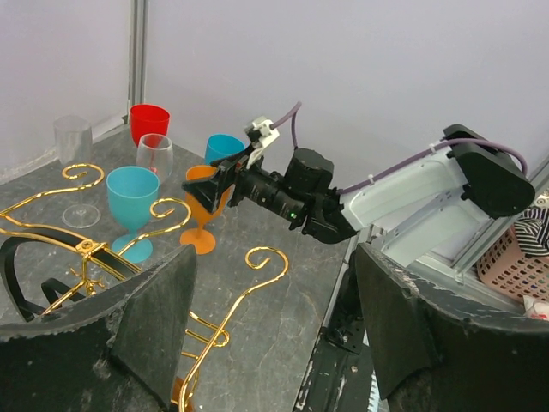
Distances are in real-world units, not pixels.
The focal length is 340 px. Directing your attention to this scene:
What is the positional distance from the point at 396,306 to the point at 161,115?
774 millimetres

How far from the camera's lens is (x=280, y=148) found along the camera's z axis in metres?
0.908

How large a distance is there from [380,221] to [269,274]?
394mm

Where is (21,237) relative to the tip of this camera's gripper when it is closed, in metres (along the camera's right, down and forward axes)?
(-0.239, 0.011, 0.160)

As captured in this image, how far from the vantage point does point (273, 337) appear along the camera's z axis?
0.590 metres

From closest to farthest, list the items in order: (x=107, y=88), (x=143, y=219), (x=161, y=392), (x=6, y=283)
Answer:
(x=161, y=392) → (x=6, y=283) → (x=143, y=219) → (x=107, y=88)

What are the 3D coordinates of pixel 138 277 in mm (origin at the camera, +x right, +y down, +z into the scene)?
(-45, 23, 105)

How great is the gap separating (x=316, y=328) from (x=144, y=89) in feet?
2.656

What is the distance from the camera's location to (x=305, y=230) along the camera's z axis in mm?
543

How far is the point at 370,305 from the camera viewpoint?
0.123 metres

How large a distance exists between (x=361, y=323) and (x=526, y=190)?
372mm

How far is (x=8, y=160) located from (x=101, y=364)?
0.810 m

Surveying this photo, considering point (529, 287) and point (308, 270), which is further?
point (529, 287)

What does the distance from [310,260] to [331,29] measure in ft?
1.674

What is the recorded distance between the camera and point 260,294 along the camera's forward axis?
0.653m

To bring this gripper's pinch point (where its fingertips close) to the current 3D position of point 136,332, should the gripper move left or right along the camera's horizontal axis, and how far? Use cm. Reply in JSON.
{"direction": "left", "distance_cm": 3.5}

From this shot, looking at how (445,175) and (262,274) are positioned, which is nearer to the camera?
(445,175)

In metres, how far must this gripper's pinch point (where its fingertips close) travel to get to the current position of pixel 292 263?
0.603

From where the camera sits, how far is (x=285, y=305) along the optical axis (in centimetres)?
65.0

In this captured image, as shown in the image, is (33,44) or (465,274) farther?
(465,274)

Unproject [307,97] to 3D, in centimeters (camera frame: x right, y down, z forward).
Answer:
(6.8, -26.3, 81.7)

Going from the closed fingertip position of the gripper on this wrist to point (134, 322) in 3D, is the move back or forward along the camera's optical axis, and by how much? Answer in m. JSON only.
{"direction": "back", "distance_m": 0.065}

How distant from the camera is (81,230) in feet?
2.115

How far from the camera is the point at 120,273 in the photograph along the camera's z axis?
0.278m

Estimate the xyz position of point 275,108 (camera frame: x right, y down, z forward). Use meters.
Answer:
(-0.010, -0.249, 0.861)

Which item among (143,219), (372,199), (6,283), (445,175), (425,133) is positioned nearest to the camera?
(6,283)

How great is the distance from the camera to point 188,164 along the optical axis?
0.912 meters
